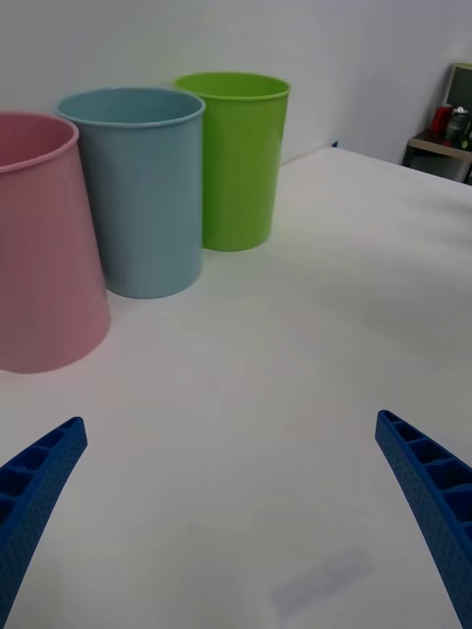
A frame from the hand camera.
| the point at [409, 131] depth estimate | 145 cm. |
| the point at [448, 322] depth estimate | 51 cm. |
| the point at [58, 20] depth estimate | 42 cm. |
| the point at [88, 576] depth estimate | 28 cm. |
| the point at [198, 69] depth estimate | 59 cm. |
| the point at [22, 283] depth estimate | 35 cm. |
